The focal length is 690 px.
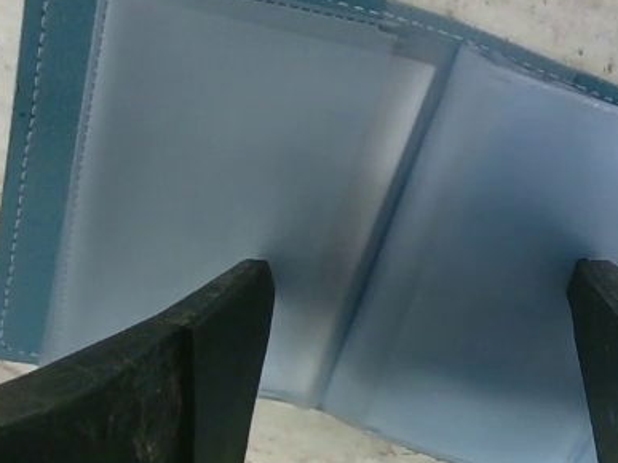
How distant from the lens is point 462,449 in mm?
173

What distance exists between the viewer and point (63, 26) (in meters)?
0.149

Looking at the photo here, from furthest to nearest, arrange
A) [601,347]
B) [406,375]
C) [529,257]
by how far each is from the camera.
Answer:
[406,375] → [529,257] → [601,347]

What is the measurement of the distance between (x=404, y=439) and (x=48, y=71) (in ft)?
0.383

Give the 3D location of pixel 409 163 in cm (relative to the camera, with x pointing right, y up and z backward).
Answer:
(2.1, 1.4, -14.5)

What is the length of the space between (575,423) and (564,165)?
67 millimetres

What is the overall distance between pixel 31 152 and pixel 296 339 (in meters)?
0.070

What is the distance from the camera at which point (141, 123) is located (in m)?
0.153

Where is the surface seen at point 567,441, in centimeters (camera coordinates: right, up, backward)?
(6.4, -5.2, -16.5)

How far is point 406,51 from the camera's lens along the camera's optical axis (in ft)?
0.448

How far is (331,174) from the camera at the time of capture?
14.9cm

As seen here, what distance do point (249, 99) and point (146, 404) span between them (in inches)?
2.82

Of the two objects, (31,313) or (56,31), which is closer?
(56,31)

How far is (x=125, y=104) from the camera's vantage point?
15.2cm

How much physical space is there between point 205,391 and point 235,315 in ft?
0.058

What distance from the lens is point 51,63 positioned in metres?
0.153

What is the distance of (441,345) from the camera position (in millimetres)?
161

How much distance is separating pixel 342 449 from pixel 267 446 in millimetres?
21

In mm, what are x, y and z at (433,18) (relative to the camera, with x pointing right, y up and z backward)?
(25, 43, -135)

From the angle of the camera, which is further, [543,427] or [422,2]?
[543,427]

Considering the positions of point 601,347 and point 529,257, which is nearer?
point 601,347

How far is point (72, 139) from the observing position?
158 millimetres

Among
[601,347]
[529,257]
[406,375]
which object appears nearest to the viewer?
[601,347]
